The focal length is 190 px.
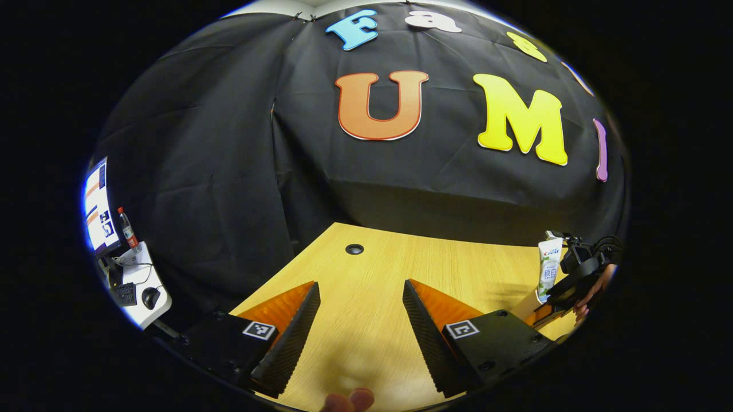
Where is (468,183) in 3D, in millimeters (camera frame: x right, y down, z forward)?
(296, -86, 469)

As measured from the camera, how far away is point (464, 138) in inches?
16.98

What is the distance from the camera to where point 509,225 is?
0.464 meters

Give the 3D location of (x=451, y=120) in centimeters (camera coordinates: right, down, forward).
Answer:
(24.4, -29.1, 42.5)

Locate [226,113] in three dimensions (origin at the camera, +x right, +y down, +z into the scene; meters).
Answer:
(-0.448, -0.354, 0.376)

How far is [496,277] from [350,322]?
0.387 m

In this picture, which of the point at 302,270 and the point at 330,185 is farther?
the point at 330,185

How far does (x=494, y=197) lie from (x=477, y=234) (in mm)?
152

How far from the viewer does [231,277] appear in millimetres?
527

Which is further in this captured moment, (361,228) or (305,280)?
(361,228)

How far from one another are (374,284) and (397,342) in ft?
0.544

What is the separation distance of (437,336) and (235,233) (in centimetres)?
66.6

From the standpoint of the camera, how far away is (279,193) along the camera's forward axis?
594mm

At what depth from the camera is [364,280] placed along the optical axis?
0.387 meters

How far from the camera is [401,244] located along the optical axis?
1.768ft

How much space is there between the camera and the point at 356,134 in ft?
1.682

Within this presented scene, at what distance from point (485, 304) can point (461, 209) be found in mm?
322

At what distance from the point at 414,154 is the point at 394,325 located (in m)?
0.483

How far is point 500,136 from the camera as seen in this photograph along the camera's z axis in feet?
1.251

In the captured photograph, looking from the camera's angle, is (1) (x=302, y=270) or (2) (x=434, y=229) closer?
(1) (x=302, y=270)

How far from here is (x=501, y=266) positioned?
40.5 cm
